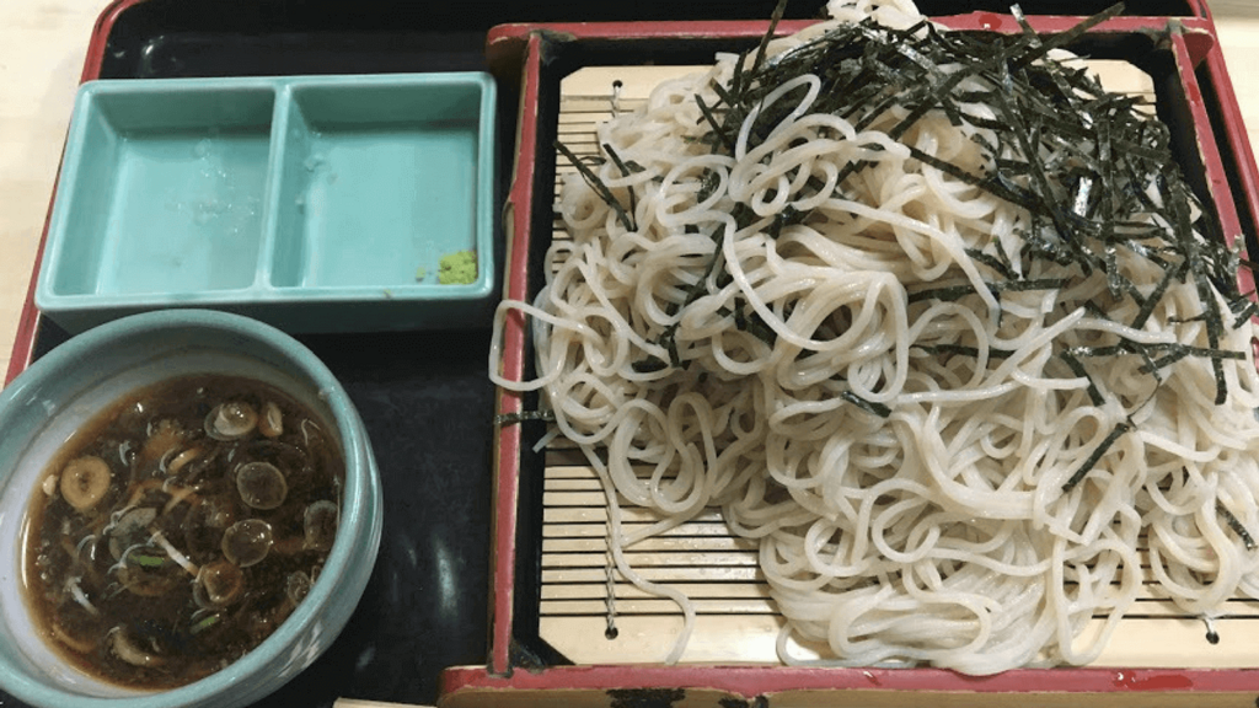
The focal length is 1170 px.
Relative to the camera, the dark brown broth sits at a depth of 28 cm.
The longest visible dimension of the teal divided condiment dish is 13 cm.
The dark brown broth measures 8 cm across.
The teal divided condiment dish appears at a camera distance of 34 cm.
